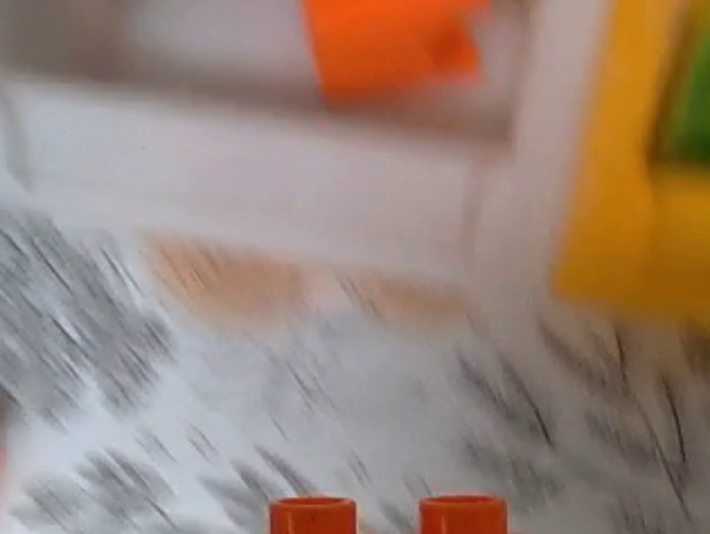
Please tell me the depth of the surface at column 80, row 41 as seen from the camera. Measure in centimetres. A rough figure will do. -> About 20 centimetres
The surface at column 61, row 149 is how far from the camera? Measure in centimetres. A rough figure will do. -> About 17 centimetres
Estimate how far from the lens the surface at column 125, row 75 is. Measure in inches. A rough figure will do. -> About 8 inches
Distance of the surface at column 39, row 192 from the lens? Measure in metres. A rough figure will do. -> About 0.17 metres
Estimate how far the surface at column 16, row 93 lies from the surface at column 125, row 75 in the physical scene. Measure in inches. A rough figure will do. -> About 2 inches
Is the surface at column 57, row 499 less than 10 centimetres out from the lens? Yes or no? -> No
